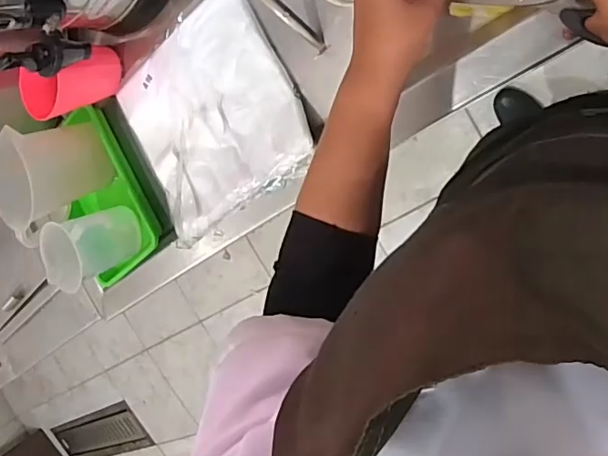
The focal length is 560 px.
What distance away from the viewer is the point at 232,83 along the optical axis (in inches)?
24.89

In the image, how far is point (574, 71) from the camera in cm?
117.2

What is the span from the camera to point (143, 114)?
0.699 metres

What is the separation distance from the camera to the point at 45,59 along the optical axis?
49.5 centimetres

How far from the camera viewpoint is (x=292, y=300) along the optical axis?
431 mm

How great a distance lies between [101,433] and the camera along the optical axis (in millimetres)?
2733

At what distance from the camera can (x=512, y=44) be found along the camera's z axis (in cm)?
46.0

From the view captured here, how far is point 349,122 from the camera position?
15.99 inches

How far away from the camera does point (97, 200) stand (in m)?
0.822
